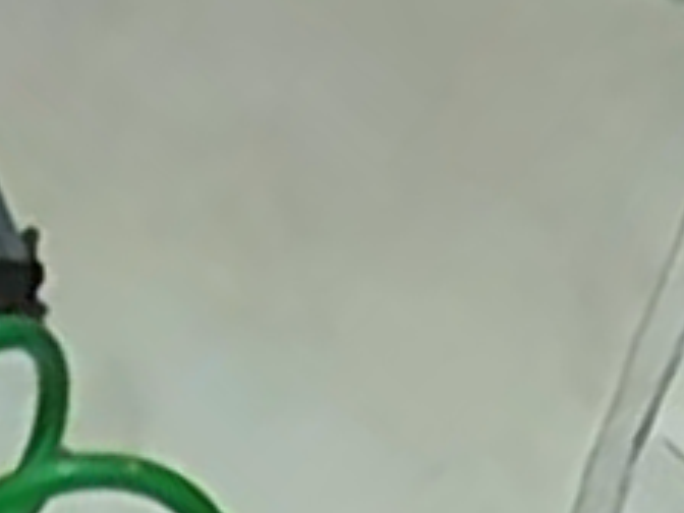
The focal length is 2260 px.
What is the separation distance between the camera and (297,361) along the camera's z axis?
59.4 centimetres

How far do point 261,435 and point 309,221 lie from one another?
0.096 m

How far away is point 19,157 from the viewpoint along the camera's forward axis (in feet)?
2.059

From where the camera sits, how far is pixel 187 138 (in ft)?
2.197

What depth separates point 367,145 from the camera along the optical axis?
67.9 centimetres

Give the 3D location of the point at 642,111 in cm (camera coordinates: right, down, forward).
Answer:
(9.4, -4.5, 72.6)

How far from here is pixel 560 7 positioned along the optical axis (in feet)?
2.465

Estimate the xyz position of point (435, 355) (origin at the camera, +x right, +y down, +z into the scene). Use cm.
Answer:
(2.4, 2.6, 60.3)

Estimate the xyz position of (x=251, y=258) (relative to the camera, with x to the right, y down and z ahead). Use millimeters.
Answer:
(-25, 0, 628)

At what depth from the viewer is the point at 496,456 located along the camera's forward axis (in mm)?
572

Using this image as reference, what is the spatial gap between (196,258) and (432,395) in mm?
78

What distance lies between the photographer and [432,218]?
2.136 ft

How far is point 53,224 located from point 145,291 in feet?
0.117

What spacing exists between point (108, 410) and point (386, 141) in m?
0.151

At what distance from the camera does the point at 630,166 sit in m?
0.695

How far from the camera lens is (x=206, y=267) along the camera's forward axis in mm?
620
